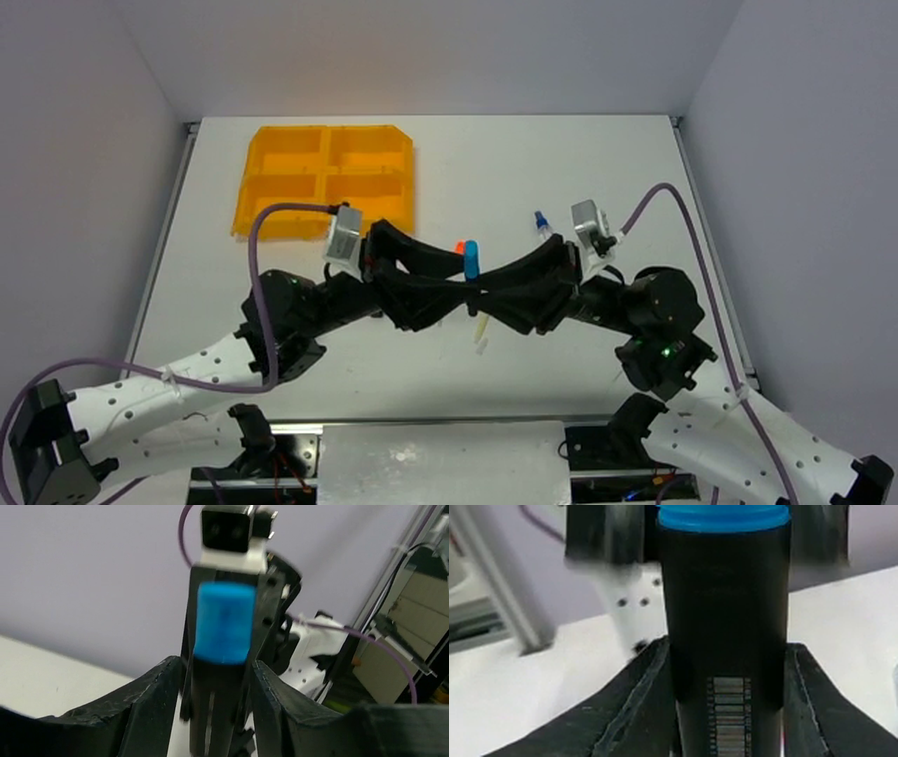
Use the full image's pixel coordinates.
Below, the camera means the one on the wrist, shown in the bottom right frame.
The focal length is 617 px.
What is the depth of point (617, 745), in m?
0.085
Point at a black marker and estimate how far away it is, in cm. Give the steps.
Position in the image: (720, 629)
Endpoints: (662, 566), (787, 566)
Size in pixels = 787 - 662 = 125 px
Actual size ≈ 2.5 cm
Distance = focal length * actual size / size in pixels = 617 * 2.5 / 125 = 12.3 cm
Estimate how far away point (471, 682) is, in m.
0.838
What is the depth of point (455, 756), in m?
0.716
